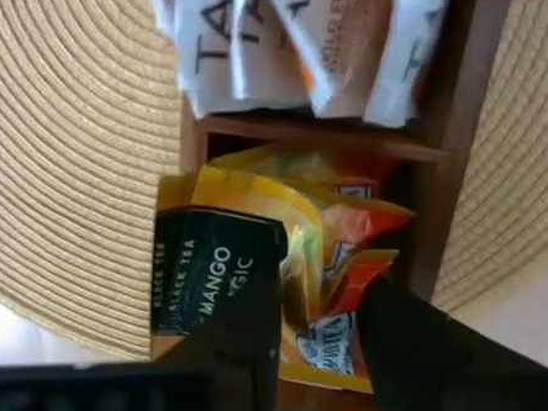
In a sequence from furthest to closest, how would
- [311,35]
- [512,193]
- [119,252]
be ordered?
[119,252]
[512,193]
[311,35]

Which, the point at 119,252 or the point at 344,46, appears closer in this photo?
the point at 344,46

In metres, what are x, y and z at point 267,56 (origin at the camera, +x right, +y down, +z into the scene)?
(-0.002, -0.035, 0.095)

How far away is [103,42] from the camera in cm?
16.4

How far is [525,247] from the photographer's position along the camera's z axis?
0.531ft

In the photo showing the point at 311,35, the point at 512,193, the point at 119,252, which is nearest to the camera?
the point at 311,35

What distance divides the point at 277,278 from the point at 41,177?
0.474ft

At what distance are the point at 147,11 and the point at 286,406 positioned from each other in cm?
15.4

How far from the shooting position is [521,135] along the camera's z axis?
0.492 ft

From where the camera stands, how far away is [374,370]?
0.287 feet

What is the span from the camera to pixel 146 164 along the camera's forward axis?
6.96 inches

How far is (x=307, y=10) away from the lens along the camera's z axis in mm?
90

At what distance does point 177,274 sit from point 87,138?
10.4 cm

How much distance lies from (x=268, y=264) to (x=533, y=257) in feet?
0.417

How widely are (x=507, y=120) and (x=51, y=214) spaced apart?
203mm

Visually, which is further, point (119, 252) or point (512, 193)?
point (119, 252)

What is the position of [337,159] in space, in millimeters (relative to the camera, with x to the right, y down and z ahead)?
(18, -13, 111)

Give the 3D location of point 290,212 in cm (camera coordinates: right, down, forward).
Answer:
(0.4, 0.2, 9.9)

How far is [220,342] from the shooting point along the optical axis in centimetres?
6.4

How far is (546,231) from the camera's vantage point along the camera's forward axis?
15.9 cm

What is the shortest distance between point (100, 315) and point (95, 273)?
0.92 inches

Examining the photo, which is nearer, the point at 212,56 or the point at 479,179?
the point at 212,56

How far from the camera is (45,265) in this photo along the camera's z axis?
0.661ft
